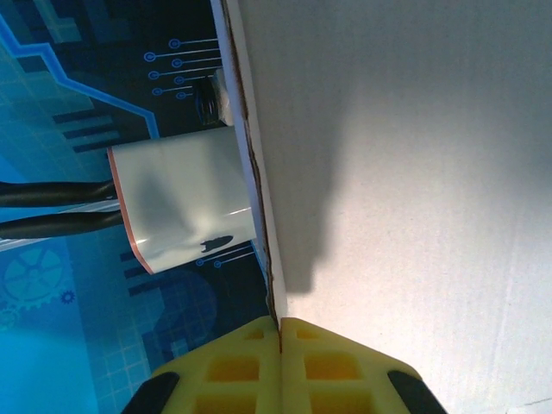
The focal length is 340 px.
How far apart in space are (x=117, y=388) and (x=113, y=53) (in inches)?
24.97

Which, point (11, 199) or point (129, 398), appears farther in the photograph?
point (129, 398)

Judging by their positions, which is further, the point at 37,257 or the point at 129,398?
the point at 37,257

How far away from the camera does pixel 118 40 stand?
1.519 feet

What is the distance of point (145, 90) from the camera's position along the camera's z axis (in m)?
0.557

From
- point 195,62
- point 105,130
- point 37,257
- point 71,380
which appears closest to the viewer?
point 195,62

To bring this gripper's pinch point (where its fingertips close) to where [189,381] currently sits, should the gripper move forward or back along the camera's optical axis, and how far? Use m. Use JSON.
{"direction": "back", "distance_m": 0.032}

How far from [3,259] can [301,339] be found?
0.912 meters

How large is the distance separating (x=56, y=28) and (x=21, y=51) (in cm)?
5.8

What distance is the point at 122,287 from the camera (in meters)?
0.766

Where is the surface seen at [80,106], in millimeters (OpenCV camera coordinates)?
(-317, -168, 539)

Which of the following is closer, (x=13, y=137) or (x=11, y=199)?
(x=11, y=199)

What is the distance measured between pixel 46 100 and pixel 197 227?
364mm

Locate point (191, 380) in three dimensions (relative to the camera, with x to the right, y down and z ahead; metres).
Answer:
(-0.016, 0.031, 0.061)

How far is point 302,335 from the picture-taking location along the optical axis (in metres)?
0.080

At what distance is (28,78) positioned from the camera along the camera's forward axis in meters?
0.466

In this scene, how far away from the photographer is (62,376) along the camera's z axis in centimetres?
67.9

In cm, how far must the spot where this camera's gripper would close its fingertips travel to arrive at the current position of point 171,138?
32.9

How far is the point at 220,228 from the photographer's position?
36.4cm

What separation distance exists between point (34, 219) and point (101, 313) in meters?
0.486

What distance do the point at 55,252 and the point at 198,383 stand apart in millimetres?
869

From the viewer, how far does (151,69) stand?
0.524 metres

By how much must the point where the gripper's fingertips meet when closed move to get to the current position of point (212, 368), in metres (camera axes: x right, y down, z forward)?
(-0.015, -0.002, -0.024)

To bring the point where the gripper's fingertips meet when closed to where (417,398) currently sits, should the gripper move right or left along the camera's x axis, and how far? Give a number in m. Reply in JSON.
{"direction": "right", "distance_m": 0.022}

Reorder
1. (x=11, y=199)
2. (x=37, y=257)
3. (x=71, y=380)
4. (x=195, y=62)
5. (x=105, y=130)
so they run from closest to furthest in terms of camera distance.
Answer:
1. (x=11, y=199)
2. (x=195, y=62)
3. (x=105, y=130)
4. (x=71, y=380)
5. (x=37, y=257)

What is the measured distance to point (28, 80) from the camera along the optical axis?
1.537 ft

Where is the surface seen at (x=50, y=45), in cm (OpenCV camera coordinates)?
(-29.6, -21.6, 43.6)
